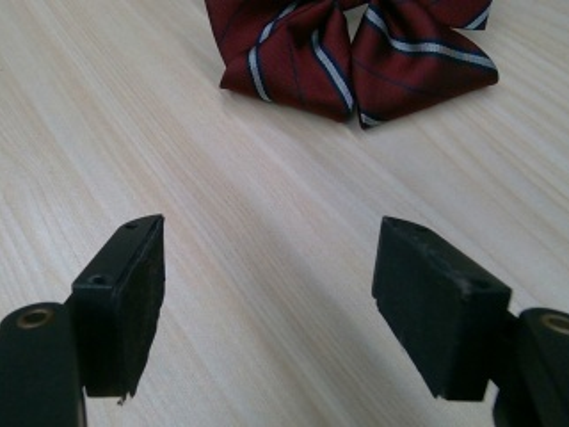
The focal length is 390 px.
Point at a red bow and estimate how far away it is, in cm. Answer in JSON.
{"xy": [409, 64], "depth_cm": 17.3}
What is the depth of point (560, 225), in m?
0.163
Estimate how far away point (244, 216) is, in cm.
18.3
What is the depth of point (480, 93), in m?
0.186
